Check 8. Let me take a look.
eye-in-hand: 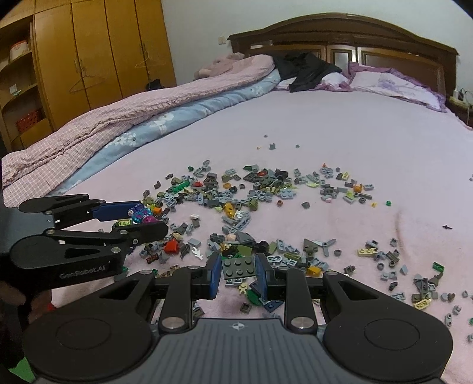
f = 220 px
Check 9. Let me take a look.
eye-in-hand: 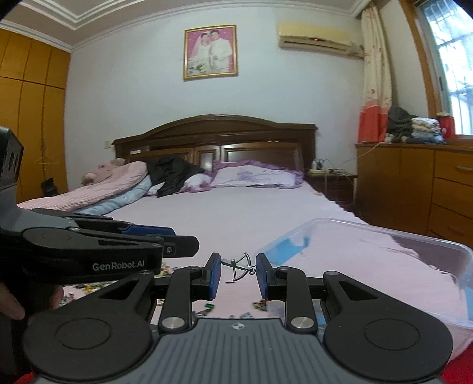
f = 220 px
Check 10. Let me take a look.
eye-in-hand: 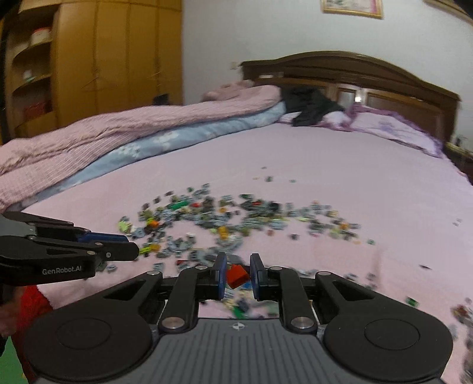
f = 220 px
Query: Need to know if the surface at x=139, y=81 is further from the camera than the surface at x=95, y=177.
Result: Yes
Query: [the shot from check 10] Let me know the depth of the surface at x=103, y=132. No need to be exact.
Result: 0.59 m
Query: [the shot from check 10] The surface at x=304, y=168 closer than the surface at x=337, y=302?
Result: No
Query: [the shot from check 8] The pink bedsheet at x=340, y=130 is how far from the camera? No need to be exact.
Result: 0.52 m
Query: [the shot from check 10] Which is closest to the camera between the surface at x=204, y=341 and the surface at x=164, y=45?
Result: The surface at x=204, y=341
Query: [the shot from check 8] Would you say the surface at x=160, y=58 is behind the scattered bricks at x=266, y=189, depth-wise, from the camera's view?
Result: Yes
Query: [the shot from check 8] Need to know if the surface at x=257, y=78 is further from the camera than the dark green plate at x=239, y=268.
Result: Yes
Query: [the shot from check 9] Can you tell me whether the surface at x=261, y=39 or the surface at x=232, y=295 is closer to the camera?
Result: The surface at x=232, y=295
